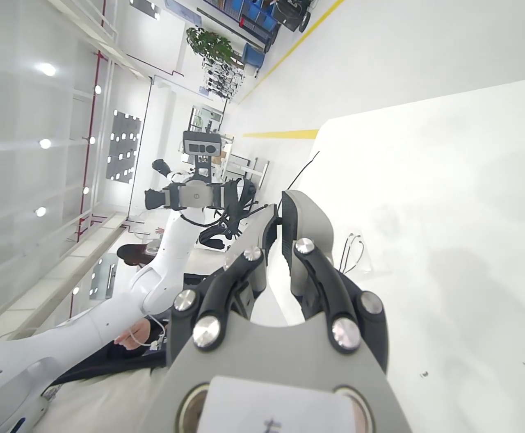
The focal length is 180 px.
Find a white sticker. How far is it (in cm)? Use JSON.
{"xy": [238, 405], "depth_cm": 4.5}
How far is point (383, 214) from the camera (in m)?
0.336
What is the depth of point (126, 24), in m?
5.162
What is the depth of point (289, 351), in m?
0.055
